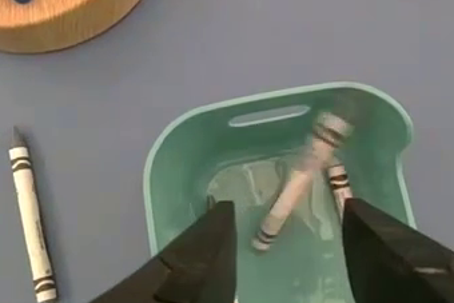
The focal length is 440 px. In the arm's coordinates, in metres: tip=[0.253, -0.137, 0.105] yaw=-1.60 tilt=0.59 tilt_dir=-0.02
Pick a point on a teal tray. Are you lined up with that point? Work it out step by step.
Teal tray: at (171, 146)
Going straight down, the gripper lands at: (270, 243)
Error right in the picture: about -0.041 m
Error up in the picture: about 0.037 m
Picture right, in the arm's axes = (cos(yaw), sin(yaw)) = (cos(-1.60), sin(-1.60)) = (-0.029, -1.000)
Picture up, in the arm's axes = (-sin(yaw), cos(yaw)) = (1.000, -0.029)
Move = error right * picture right + error up * picture up = -0.041 * (-0.029, -1.000) + 0.037 * (1.000, -0.029) = (0.038, 0.040) m
Target = tip + move = (0.253, -0.137) + (0.038, 0.040) = (0.291, -0.097) m
Length of the move = sqrt(0.038^2 + 0.040^2) = 0.055 m
Lined up (within 0.02 m)? 0.055 >= 0.02, so no
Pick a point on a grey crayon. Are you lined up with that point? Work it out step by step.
Grey crayon: at (291, 187)
Going straight down, the gripper lands at: (270, 243)
Error right in the picture: about 0.011 m
Error up in the picture: about 0.026 m
Picture right, in the arm's axes = (cos(yaw), sin(yaw)) = (cos(-1.60), sin(-1.60)) = (-0.029, -1.000)
Picture up, in the arm's axes = (-sin(yaw), cos(yaw)) = (1.000, -0.029)
Move = error right * picture right + error up * picture up = 0.011 * (-0.029, -1.000) + 0.026 * (1.000, -0.029) = (0.026, -0.012) m
Target = tip + move = (0.253, -0.137) + (0.026, -0.012) = (0.279, -0.149) m
Length of the move = sqrt(0.026^2 + (-0.012)^2) = 0.029 m
Lined up (within 0.02 m)? 0.029 >= 0.02, so no
